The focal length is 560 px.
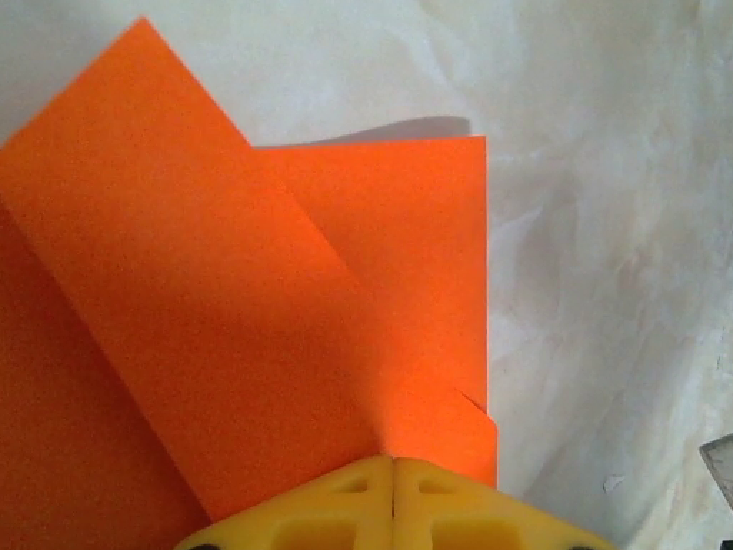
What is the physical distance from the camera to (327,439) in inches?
3.17

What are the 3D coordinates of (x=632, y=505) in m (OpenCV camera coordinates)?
(0.092, 0.080, 0.189)

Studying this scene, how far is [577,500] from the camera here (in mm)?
156

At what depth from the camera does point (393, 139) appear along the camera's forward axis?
90 mm

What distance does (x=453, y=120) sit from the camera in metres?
0.10

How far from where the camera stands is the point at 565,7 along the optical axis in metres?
0.12

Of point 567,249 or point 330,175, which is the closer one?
point 330,175

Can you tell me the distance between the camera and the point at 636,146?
0.513ft

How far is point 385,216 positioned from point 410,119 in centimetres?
2.0

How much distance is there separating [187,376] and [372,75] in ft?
0.17

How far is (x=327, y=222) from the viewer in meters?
0.08

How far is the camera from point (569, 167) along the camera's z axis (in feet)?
0.43

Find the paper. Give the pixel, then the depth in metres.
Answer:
(226, 336), 0.067 metres

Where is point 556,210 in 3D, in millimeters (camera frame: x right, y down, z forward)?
(44, -15, 129)

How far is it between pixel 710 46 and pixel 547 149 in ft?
0.38

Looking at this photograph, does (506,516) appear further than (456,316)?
No

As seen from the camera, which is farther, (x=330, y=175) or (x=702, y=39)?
(x=702, y=39)

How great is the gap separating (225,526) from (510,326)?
0.07 meters
